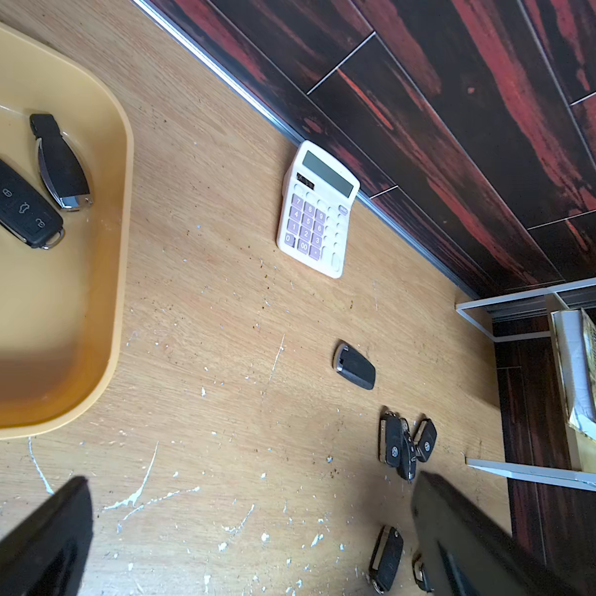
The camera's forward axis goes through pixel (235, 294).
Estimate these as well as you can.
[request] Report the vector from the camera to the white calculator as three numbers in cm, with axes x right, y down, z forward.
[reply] (10.3, -15.1, 47.3)
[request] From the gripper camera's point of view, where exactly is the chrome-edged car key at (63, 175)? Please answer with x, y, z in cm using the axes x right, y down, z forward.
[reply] (-15.4, -9.8, 27.7)
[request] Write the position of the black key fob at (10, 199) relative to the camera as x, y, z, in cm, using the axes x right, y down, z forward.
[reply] (-17.8, -7.1, 24.9)
